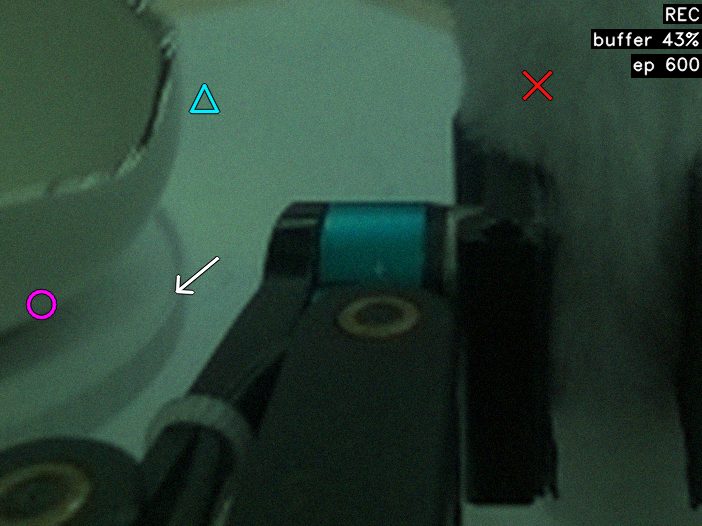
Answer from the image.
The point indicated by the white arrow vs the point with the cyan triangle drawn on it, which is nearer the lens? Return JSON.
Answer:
{"result": "point indicated by the white arrow"}
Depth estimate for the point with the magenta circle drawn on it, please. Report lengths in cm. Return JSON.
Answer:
{"result_cm": 24.8}
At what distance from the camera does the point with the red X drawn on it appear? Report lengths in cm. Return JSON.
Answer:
{"result_cm": 9.5}
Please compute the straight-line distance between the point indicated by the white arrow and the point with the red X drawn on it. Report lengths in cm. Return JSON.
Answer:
{"result_cm": 22.2}
